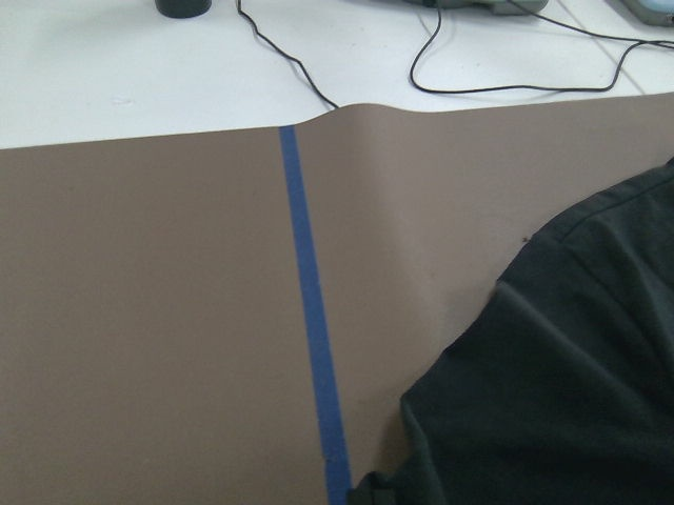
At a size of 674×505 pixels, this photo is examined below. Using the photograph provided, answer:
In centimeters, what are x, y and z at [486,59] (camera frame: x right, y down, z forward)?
(17.6, -23.2, 58.0)

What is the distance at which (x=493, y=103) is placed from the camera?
20.77 inches

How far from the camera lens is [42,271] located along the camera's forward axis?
0.820ft

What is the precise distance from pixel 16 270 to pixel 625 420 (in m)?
0.295

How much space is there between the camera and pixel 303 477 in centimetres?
19.3

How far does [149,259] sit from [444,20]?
0.539m

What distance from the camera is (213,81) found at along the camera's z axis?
1.761ft

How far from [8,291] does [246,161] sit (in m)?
0.145

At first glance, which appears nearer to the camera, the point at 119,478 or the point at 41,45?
the point at 119,478

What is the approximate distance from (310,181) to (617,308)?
0.578ft

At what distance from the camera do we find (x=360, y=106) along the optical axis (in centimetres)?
32.7

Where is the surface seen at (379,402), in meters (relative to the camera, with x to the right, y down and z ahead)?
(0.018, 0.064, 0.212)

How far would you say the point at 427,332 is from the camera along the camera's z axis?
233mm

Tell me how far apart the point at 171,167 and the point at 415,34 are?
43.1 centimetres

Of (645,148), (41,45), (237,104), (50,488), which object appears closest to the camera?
(50,488)

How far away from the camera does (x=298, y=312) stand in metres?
0.238

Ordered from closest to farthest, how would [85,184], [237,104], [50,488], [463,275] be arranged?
[50,488], [463,275], [85,184], [237,104]

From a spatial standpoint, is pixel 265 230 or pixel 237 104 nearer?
pixel 265 230

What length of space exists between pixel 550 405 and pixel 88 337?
0.685 ft

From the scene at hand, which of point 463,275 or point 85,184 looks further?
point 85,184

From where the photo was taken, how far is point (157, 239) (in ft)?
0.867

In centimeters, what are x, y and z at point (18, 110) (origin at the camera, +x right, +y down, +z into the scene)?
(-32.2, -14.6, 49.3)

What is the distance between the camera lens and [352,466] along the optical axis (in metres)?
0.195
